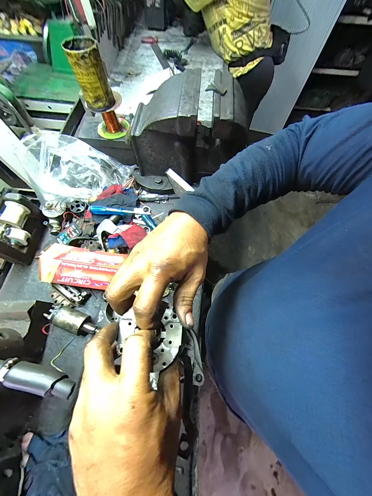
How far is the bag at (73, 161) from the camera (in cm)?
56.7
